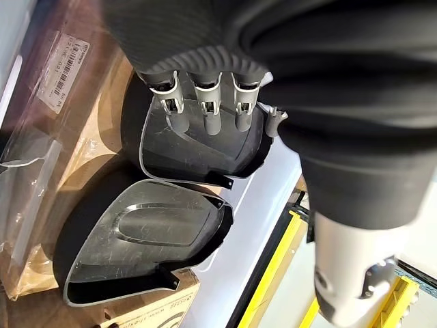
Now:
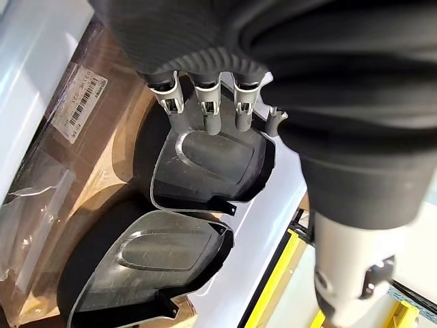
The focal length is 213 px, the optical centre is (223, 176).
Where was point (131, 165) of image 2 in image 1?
[119, 133]
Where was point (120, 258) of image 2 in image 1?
[117, 231]
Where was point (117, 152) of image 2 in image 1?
[103, 120]
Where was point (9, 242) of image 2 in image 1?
[3, 217]
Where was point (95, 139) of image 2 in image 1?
[80, 107]
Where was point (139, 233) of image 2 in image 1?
[134, 206]
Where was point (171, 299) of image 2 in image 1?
[172, 272]
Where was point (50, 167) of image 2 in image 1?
[37, 139]
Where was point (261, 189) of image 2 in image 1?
[260, 165]
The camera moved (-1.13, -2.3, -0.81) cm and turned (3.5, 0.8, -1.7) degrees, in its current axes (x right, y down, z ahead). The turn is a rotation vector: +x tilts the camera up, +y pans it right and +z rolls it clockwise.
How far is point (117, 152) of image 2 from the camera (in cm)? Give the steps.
Match in image 1: (103, 120)
Lens distortion: small
Corrected for the turn = (103, 120) rotated by (-3.5, -0.8, 1.7) degrees = (102, 130)
Shift in y = 130 − 152 = -22 px
Pixels from centre = 130 − 176 = -46 px
Depth = (focal length × move down − pixels from centre × move ahead) ÷ shift = (213 × (-2.3) − (-46) × (-0.81)) ÷ (-22) = (-489.9 − 37.26) ÷ (-22) = -527.16 ÷ (-22) = 24.0 cm
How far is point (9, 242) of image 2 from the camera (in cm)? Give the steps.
Match in image 1: (3, 217)
Lens distortion: small
Corrected for the turn = (3, 217) rotated by (-3.5, -0.8, 1.7) degrees = (-8, 225)
Shift in x = -8 − 9 = -17 px
Pixels from centre = -8 − 223 = -231 px
Depth = (focal length × move right − pixels from centre × move ahead) ÷ shift = (213 × (-1.13) − (-231) × (-0.81)) ÷ (-17) = (-240.69 − 187.11) ÷ (-17) = -427.8 ÷ (-17) = 25.2 cm
